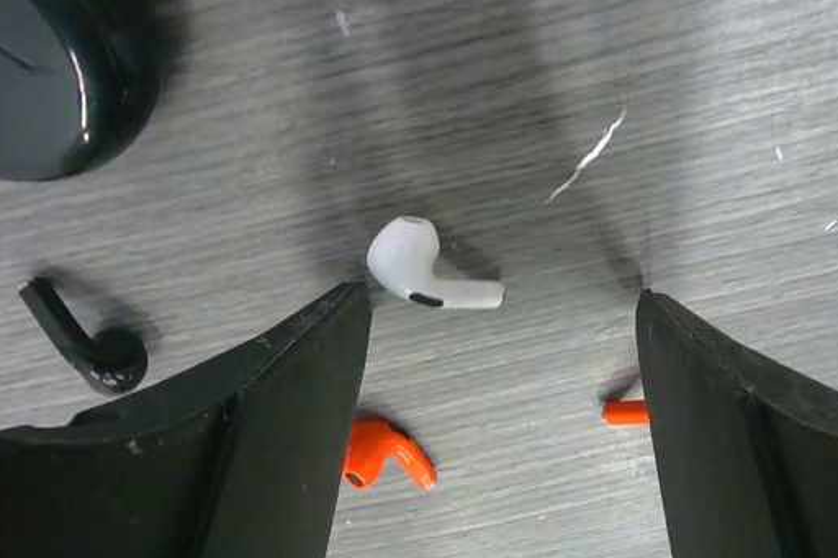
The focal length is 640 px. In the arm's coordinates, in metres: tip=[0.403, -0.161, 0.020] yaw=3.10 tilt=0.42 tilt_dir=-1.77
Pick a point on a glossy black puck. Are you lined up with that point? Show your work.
Glossy black puck: pixel (51, 35)
Where the gripper would land: (499, 297)
Offset right in the picture ≈ -0.072 m
Offset up in the picture ≈ 0.063 m
Picture right, in the arm's axes = (cos(yaw), sin(yaw)) = (cos(3.10), sin(3.10)) = (-0.999, 0.042)
Picture up, in the arm's axes = (-sin(yaw), cos(yaw)) = (-0.042, -0.999)
Move = offset right × picture right + offset up × picture up = -0.072 × (-0.999, 0.042) + 0.063 × (-0.042, -0.999) = (0.069, -0.066) m
Target = tip + move = (0.403, -0.161) + (0.069, -0.066) = (0.472, -0.227) m
Distance to move = √(0.069² + (-0.066)²) = 0.095 m
Lined up (within 0.02 m)? 0.095 ≥ 0.02, so no
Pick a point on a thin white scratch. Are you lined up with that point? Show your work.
Thin white scratch: pixel (590, 156)
Where the gripper would land: (499, 297)
Offset right in the picture ≈ 0.019 m
Offset up in the picture ≈ 0.034 m
Picture right, in the arm's axes = (cos(yaw), sin(yaw)) = (cos(3.10), sin(3.10)) = (-0.999, 0.042)
Picture up, in the arm's axes = (-sin(yaw), cos(yaw)) = (-0.042, -0.999)
Move = offset right × picture right + offset up × picture up = 0.019 × (-0.999, 0.042) + 0.034 × (-0.042, -0.999) = (-0.020, -0.033) m
Target = tip + move = (0.403, -0.161) + (-0.020, -0.033) = (0.383, -0.194) m
Distance to move = √((-0.020)² + (-0.033)²) = 0.039 m
Lined up (within 0.02 m)? 0.039 ≥ 0.02, so no
